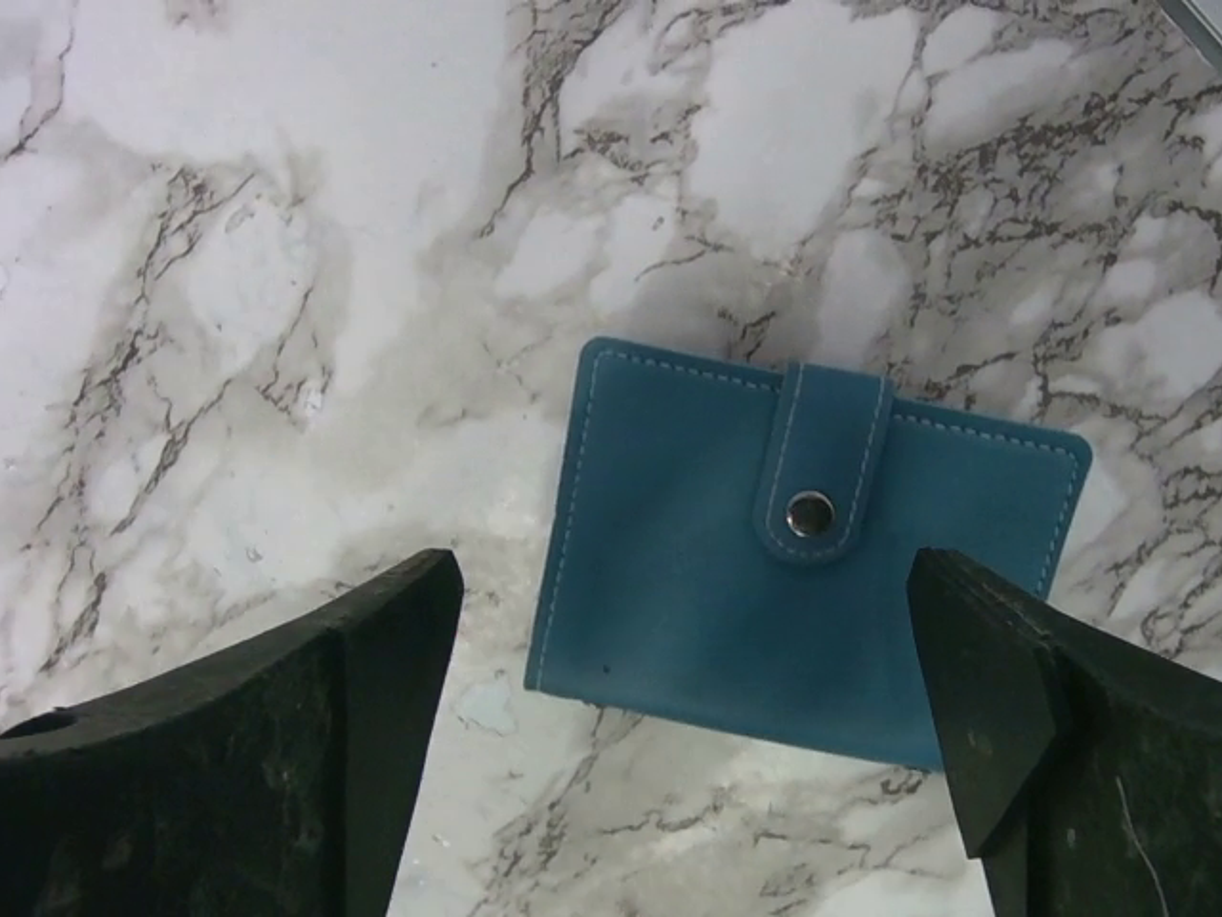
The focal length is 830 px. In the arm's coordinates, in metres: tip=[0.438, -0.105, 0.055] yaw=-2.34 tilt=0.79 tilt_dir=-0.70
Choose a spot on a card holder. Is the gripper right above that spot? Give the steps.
Card holder: at (766, 486)
Spot straight below the gripper: (696, 543)
Error right in the image ≈ 0.014 m
Error up in the image ≈ 0.012 m
Image right, in the arm's axes = (cos(yaw), sin(yaw)) = (cos(-2.34), sin(-2.34)) = (-0.696, -0.718)
Image up, in the arm's axes = (-sin(yaw), cos(yaw)) = (0.718, -0.696)
Move = error right × image right + error up × image up = 0.014 × (-0.696, -0.718) + 0.012 × (0.718, -0.696) = (-0.001, -0.018) m
Goal = tip + move = (0.438, -0.105) + (-0.001, -0.018) = (0.437, -0.123) m
Length of the move = √((-0.001)² + (-0.018)²) = 0.018 m
Lined up (within 0.02 m)? 0.018 < 0.02, so yes
